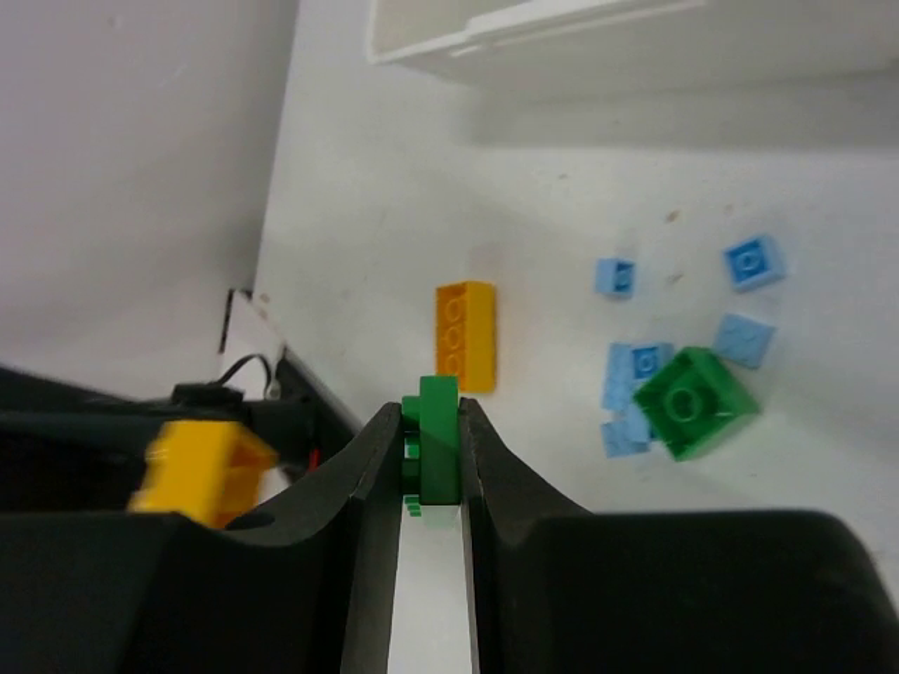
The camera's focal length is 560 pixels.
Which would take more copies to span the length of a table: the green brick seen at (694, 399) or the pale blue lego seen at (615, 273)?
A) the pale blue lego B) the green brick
A
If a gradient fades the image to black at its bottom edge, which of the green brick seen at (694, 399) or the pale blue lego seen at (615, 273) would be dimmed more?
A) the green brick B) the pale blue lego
A
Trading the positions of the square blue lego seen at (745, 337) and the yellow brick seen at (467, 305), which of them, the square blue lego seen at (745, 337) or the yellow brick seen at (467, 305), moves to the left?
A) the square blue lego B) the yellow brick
A
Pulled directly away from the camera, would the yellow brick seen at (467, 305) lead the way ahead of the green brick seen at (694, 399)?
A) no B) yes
B
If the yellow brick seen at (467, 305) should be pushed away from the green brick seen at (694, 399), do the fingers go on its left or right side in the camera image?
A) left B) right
B
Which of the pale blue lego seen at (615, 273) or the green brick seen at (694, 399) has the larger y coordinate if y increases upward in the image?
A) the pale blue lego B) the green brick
A
